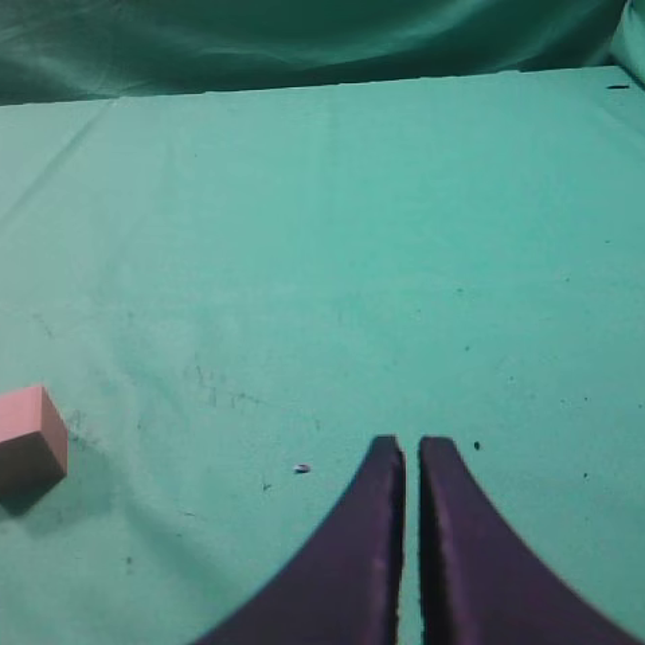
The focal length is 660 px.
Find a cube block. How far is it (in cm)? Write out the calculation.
Pixel: (23, 429)
Edge pixels: (8, 394), (32, 486)
Apparent size = sqrt((32 - 8)^2 + (486 - 394)^2) = 95 px
Actual size ≈ 4.3 cm
Depth = focal length * actual size / apparent size = 660 * 4.3 / 95 = 29.9 cm
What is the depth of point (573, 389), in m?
0.326
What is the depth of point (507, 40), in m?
0.709
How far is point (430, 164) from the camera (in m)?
0.539
